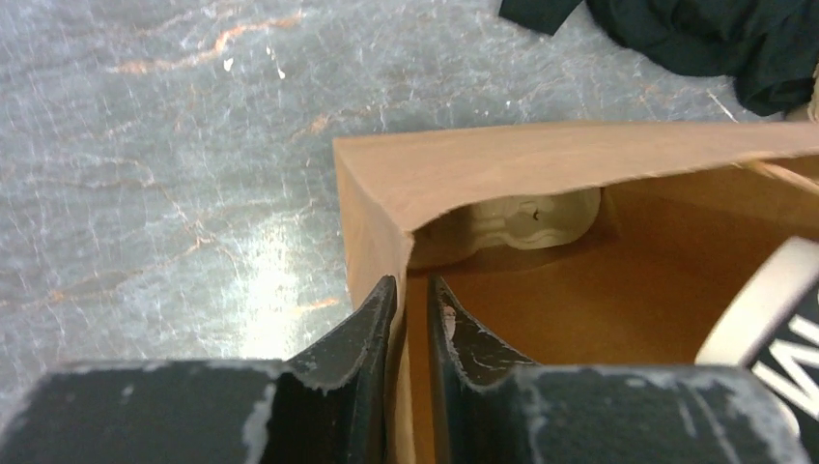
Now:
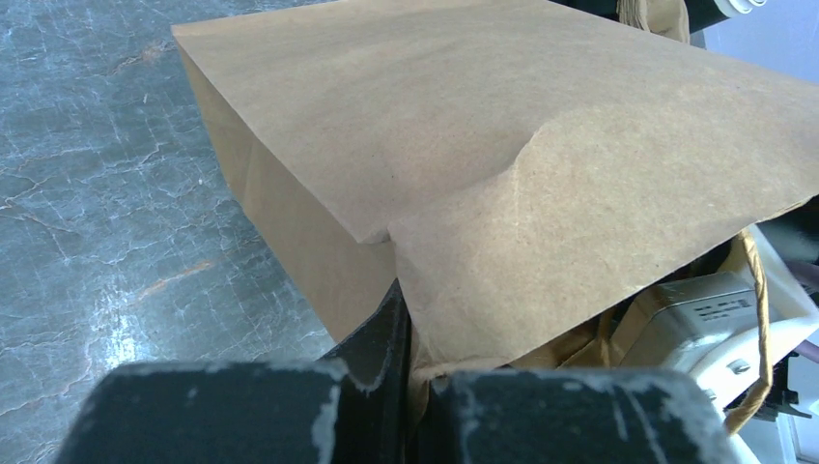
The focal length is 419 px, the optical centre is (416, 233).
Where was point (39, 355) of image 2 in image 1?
[216, 348]
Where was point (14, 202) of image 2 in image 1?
[215, 237]
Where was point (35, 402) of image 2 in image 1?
hidden
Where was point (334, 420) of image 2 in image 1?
on the gripper
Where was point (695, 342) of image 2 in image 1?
out of view
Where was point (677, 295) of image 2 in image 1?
out of view
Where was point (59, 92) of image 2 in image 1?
[252, 157]
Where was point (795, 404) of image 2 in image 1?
out of view
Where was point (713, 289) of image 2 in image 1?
out of view
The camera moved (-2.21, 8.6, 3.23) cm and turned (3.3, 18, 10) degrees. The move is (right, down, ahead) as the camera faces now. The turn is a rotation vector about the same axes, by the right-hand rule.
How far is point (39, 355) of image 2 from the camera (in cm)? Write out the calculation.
Same point in image 1: (216, 348)
Lens distortion: small
Without the rotation = (216, 348) rotated by (-3.3, -18, -10) degrees = (46, 461)
Parallax in y = 461 - 355 = 106 px
Pixels from centre = 461 - 233 = 228 px
Depth = (focal length * move down - pixels from centre * move ahead) / parallax = (419 * 8.6 - 228 * 3.23) / 106 = (3603.4 - 736.44) / 106 = 2866.96 / 106 = 27.0 cm
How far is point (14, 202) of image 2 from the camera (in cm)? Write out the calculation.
Same point in image 1: (215, 237)
Lens distortion: small
Without the rotation = (215, 237) rotated by (-3.3, -18, -10) degrees = (23, 322)
Parallax in y = 322 - 202 = 120 px
Pixels from centre = 322 - 233 = 89 px
Depth = (focal length * move down - pixels from centre * move ahead) / parallax = (419 * 8.6 - 89 * 3.23) / 120 = (3603.4 - 287.47) / 120 = 3315.93 / 120 = 27.6 cm
